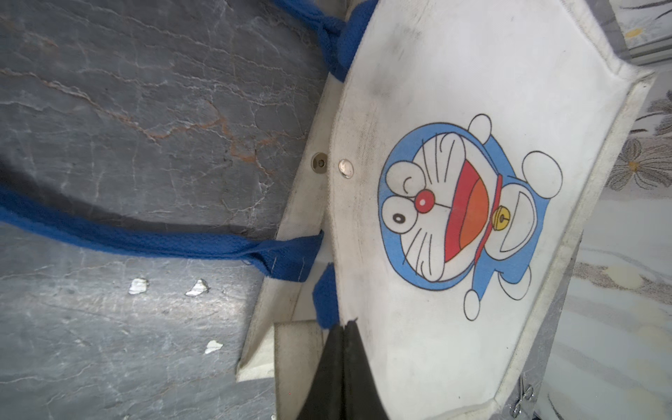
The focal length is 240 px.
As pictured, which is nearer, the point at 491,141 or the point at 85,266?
the point at 85,266

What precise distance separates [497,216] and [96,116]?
0.860 feet

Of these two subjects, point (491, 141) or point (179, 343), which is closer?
point (179, 343)

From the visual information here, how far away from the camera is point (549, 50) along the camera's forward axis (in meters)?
0.177

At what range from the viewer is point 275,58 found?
14.9cm

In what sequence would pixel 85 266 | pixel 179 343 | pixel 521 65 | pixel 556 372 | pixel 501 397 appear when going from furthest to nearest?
pixel 556 372 → pixel 501 397 → pixel 521 65 → pixel 179 343 → pixel 85 266

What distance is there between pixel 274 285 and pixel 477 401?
21.9 centimetres

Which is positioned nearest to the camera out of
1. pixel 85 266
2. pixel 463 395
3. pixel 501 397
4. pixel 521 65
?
pixel 85 266

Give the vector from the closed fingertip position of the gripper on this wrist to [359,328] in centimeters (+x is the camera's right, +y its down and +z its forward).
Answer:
(0.9, 0.7, 2.3)

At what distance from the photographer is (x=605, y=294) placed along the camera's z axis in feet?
1.460

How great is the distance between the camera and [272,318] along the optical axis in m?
0.167

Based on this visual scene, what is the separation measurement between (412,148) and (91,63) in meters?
0.170

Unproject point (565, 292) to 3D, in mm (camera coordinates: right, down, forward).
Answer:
(446, 163, 468)

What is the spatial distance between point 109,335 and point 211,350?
54 mm

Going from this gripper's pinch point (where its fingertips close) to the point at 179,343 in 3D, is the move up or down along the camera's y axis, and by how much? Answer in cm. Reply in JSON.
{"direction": "down", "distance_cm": 3.0}

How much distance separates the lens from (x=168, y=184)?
13.3 cm

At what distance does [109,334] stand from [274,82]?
165 millimetres

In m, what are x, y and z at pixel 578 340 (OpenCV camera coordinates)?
(0.459, 0.246, 0.456)

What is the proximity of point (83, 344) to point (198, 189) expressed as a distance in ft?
0.312

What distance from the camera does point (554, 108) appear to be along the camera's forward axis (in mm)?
194

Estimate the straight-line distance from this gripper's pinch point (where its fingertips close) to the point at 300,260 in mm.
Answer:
80

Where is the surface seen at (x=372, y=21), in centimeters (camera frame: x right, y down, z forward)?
(1.6, -8.4, 11.6)

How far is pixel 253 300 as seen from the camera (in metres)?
0.164

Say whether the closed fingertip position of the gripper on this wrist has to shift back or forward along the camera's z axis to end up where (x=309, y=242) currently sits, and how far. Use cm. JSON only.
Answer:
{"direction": "forward", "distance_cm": 7.5}

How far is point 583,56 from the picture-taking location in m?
0.189

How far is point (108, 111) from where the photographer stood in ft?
0.386

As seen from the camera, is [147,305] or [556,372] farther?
[556,372]
